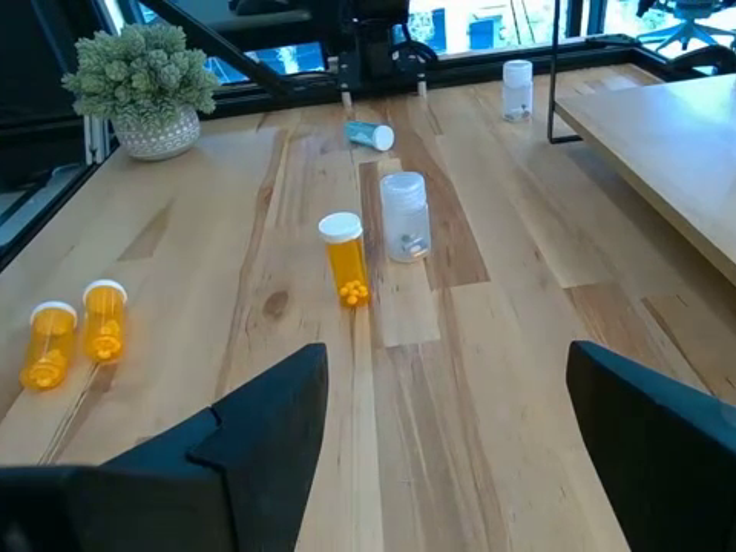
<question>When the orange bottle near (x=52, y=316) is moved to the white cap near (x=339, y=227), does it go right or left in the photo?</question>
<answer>right</answer>
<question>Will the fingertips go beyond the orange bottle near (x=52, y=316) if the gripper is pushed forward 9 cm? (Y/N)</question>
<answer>N.</answer>
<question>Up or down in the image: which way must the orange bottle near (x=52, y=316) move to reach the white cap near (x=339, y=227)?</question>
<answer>up</answer>
